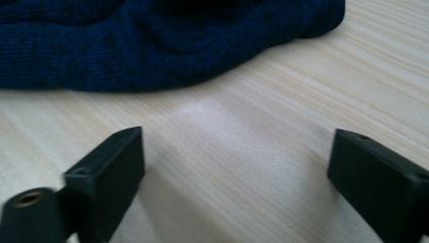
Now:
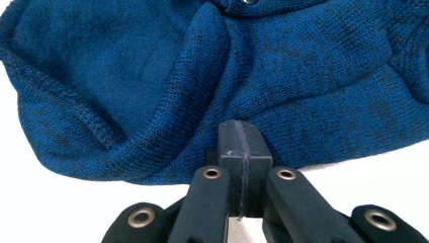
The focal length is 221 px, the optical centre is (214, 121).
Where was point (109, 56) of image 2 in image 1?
out of view
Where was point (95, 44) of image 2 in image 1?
out of view
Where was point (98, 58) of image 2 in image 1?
out of view
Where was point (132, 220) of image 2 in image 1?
on the gripper
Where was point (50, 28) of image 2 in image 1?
out of view
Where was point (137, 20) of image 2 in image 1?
out of view
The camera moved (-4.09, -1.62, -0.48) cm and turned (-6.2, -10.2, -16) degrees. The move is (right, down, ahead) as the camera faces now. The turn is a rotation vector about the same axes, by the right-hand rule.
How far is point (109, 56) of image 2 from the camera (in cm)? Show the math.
Same point in image 1: out of view, so can't triangulate
Depth by eye ≈ 15.8 cm
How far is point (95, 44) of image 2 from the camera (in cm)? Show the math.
Same point in image 1: out of view, so can't triangulate
Depth by eye ≈ 16.3 cm
